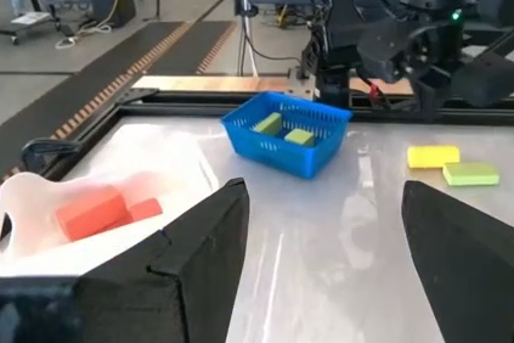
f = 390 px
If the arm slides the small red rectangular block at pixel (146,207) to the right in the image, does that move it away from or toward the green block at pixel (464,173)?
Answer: toward
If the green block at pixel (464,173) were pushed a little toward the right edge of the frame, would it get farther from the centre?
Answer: yes
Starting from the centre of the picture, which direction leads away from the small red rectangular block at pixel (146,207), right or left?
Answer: right
